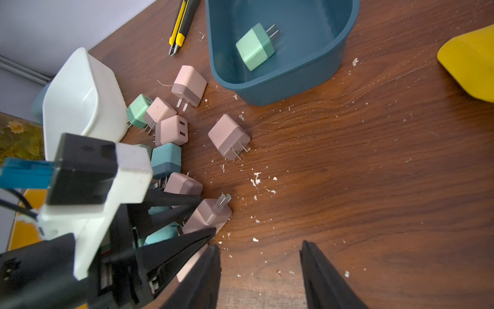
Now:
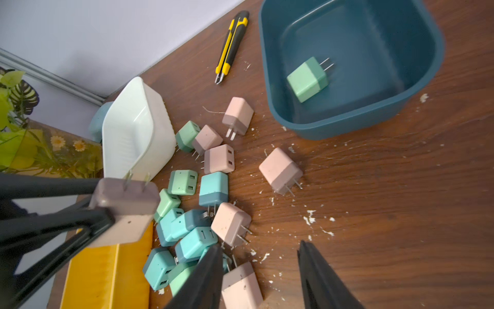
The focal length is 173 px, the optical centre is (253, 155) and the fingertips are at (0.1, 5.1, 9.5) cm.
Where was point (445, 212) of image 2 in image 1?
[365, 161]
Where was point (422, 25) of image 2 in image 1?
out of view
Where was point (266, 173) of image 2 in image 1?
[214, 139]
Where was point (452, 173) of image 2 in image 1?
[372, 127]
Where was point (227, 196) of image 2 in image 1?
[180, 168]
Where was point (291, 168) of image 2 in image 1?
[237, 132]
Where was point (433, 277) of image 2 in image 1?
[353, 217]
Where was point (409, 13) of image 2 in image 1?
out of view
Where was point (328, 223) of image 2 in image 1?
[271, 182]
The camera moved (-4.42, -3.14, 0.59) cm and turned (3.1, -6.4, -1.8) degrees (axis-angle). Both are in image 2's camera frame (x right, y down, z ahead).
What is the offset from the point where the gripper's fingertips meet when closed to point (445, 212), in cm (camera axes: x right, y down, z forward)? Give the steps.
In image 1: (365, 161)
Lens distortion: small
With the camera's turn undone = (365, 161) rotated by (-3.1, 6.4, 1.8) degrees = (395, 175)
Parallax in x = 395 - 445 = -50 px
Pixels from centre = 395 - 253 = 142 px
Depth = (focal length × move right - pixels from centre × move ahead) / parallax = (173 × (-4.42) - 142 × 0.59) / (-50) = (-764.66 - 83.78) / (-50) = -848.44 / (-50) = 17.0 cm
Right of the camera ≈ 18.8 cm
Down from the camera ≈ 5.2 cm
From the fingertips = (right, down, depth) - fingertips = (18.8, 5.2, 17.0) - (0.1, 5.1, 9.5) = (18.7, 0.1, 7.5) cm
Is that point where the fingertips would close? no
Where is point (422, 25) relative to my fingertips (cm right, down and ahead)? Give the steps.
In image 1: out of view, so can't triangulate
Estimated depth ≈ 16.2 cm
Right of the camera ≈ 15.8 cm
Down from the camera ≈ -11.4 cm
From the fingertips = (right, down, depth) - fingertips = (15.8, -11.4, 16.2) - (0.1, 5.1, 9.5) = (15.7, -16.5, 6.7) cm
Is that point where the fingertips would close? no
